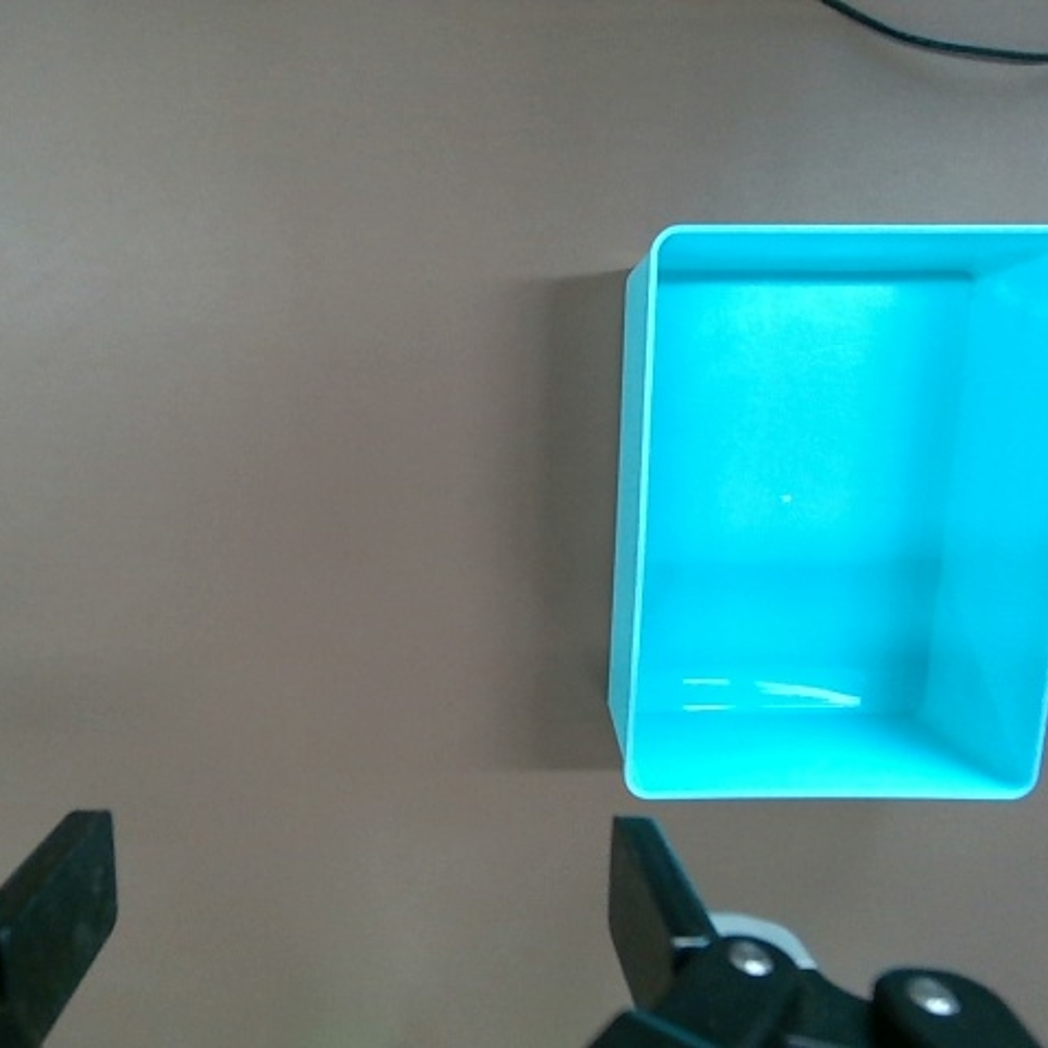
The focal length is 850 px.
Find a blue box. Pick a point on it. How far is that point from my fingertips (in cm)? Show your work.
Where the fingertips would meet: pixel (371, 835), depth ≈ 16.4 cm
Blue box: pixel (854, 402), depth ≈ 54.6 cm
Forward = object depth − fingertip depth = 54.6 − 16.4 = 38.2 cm
Right of the fingertips ≈ 28.9 cm
Down from the fingertips ≈ -14.1 cm
Total distance = √(forward² + right² + down²) = √(38.2² + 28.9² + (-14.1)²) = 49.9 cm
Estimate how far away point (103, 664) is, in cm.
58.7
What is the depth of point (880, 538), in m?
0.563
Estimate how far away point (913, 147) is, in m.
0.517
